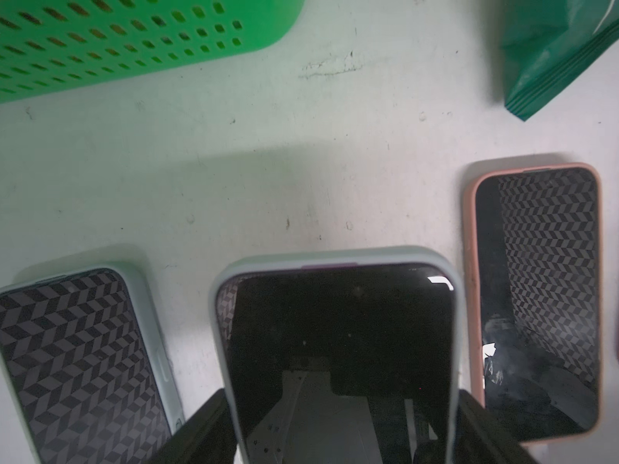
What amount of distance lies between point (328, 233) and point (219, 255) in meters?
0.06

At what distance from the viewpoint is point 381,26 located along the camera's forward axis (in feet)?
0.47

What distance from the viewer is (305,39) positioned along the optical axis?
143 millimetres

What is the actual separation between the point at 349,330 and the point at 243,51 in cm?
13.3

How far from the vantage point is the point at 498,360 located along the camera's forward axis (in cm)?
14.5

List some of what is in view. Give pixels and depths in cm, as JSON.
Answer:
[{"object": "neighbour phone", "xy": [72, 353], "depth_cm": 13.0}]

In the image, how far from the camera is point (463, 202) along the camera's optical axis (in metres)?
0.15

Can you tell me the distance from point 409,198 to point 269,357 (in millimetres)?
111

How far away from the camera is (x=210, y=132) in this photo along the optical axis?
0.476 feet

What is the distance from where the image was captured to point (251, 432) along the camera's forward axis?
3.21 inches

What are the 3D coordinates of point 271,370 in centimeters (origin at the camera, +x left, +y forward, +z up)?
(1.1, 7.6, -3.8)

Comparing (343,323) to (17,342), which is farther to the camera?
(17,342)

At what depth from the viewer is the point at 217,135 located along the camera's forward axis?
0.14 m

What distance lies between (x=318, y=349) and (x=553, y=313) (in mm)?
155

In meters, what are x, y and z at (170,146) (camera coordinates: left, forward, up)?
(0.075, 0.146, 0.043)

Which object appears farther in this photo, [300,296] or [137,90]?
[137,90]

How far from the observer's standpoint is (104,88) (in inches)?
5.70
